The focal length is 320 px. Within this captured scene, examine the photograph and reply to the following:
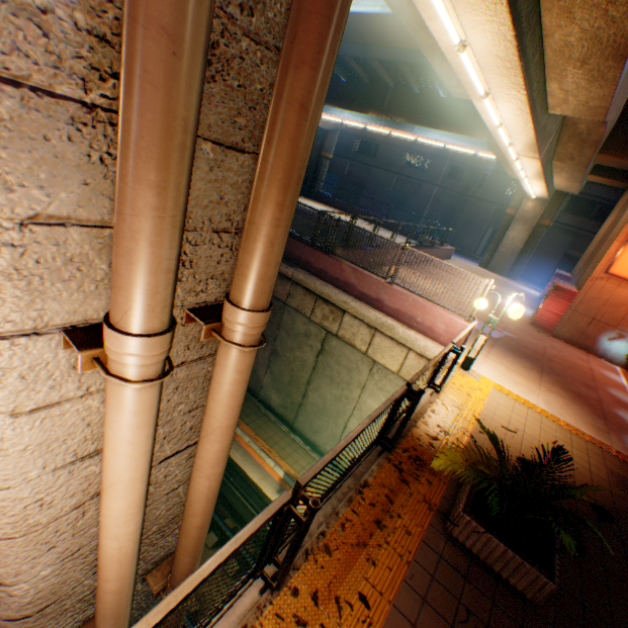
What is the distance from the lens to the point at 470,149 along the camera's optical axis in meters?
22.9

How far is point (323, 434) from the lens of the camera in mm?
12214

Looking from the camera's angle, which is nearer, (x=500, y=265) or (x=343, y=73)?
(x=343, y=73)

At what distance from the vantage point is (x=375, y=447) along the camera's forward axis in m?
5.05

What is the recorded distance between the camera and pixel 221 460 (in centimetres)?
198

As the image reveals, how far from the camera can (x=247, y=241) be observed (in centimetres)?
142

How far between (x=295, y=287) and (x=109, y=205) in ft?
34.8

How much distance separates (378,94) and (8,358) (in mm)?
24316

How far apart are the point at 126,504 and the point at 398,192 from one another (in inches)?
1781

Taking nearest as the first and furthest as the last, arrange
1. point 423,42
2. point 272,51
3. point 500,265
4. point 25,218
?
point 25,218 < point 272,51 < point 423,42 < point 500,265

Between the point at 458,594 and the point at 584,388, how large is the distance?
360 inches

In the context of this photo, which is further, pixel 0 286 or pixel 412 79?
pixel 412 79

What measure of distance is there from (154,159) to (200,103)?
0.21 metres

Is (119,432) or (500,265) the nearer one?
(119,432)

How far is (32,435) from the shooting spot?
137 cm

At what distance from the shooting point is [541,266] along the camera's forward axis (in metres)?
34.4

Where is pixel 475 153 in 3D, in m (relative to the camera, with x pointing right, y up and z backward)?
(11.81, 11.73, -23.74)

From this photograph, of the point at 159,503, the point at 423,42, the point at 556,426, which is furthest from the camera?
the point at 423,42

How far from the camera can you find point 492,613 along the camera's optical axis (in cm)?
333

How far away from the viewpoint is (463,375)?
8.04 metres

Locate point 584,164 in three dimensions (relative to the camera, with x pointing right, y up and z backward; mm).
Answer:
(11828, 6554, -14287)

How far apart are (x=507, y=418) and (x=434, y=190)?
37.9 meters

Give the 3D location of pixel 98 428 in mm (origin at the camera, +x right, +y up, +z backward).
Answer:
(-1085, -576, -1620)
